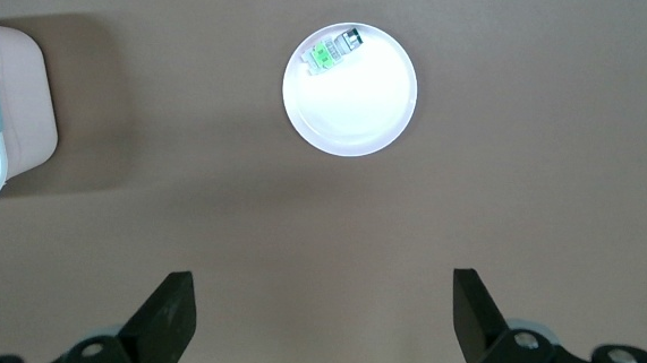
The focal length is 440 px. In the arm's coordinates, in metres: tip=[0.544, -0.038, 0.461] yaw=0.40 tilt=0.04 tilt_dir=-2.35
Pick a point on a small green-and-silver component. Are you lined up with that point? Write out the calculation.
Small green-and-silver component: at (325, 54)
Spot straight below the gripper: (354, 118)
Error right in the picture ≈ -0.036 m
Error up in the picture ≈ 0.089 m
Picture right, in the arm's axes = (cos(yaw), sin(yaw)) = (cos(0.40), sin(0.40)) = (0.921, 0.389)
Picture up, in the arm's axes = (-sin(yaw), cos(yaw)) = (-0.389, 0.921)
Move = error right × picture right + error up × picture up = -0.036 × (0.921, 0.389) + 0.089 × (-0.389, 0.921) = (-0.068, 0.068) m
Goal = tip + move = (0.544, -0.038) + (-0.068, 0.068) = (0.476, 0.030) m
Length of the move = √((-0.068)² + 0.068²) = 0.096 m
Lined up (within 0.02 m)? 0.096 ≥ 0.02, so no
